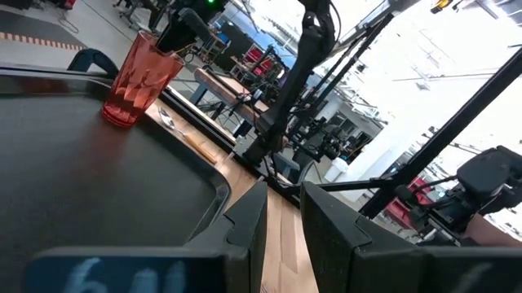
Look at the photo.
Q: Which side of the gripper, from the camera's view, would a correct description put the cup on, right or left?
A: left
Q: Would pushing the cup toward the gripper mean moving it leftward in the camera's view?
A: no
